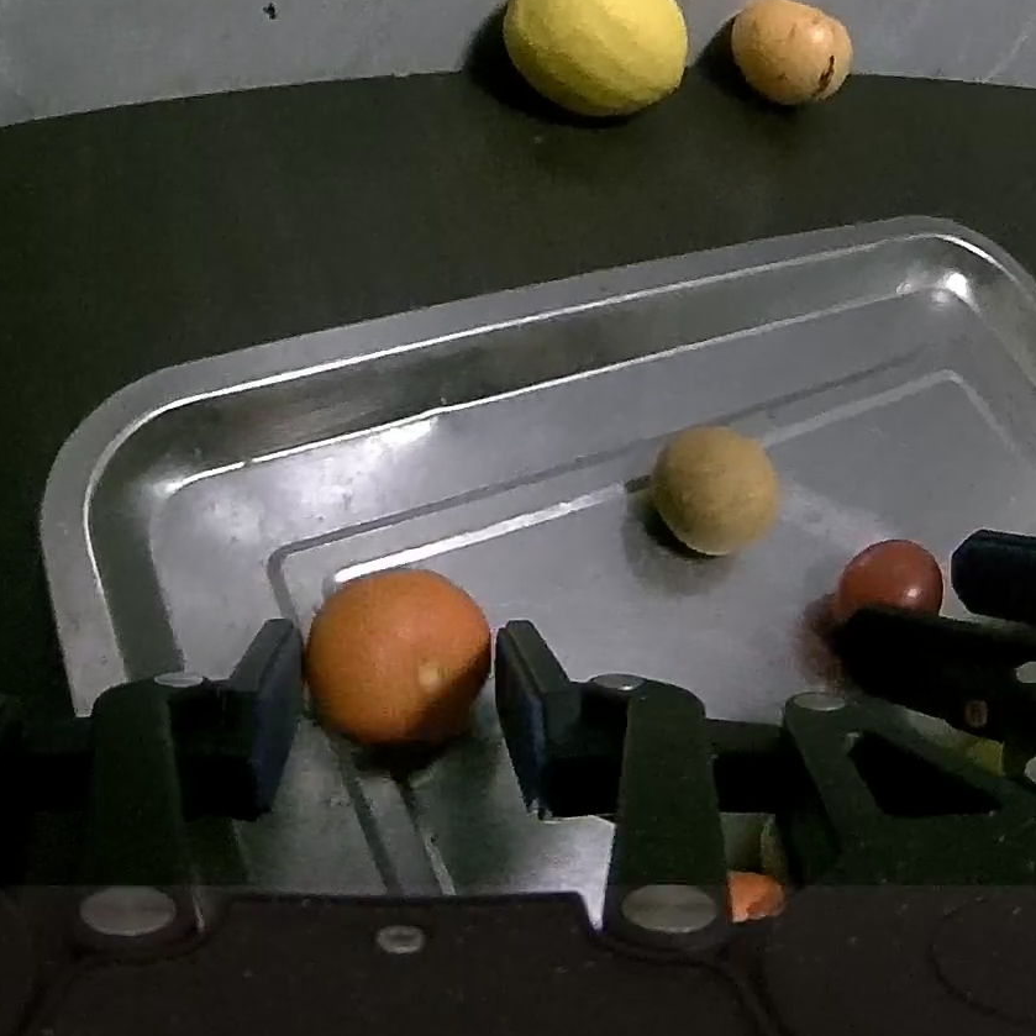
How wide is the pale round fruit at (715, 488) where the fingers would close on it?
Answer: ~2.7 centimetres.
